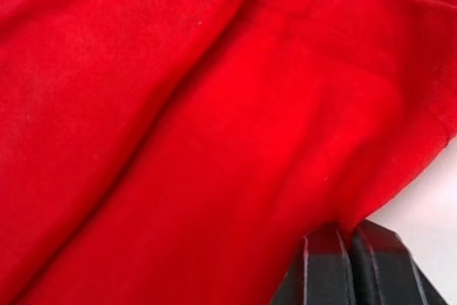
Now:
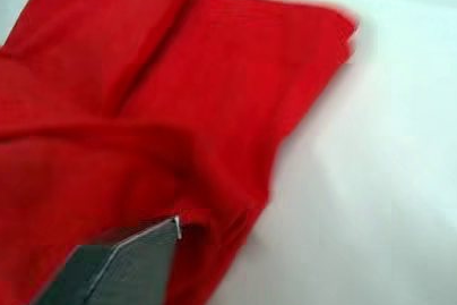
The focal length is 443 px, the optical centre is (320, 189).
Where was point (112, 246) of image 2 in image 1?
on the gripper
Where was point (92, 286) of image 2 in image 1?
on the gripper
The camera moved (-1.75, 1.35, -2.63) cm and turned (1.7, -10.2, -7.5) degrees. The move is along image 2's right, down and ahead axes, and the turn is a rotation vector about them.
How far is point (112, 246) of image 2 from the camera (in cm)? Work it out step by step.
Match in image 1: it moves with the camera, so can't triangulate
Depth by eye ≈ 7.0 cm
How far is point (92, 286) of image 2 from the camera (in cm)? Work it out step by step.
Match in image 1: it moves with the camera, so can't triangulate
Depth by eye ≈ 6.2 cm
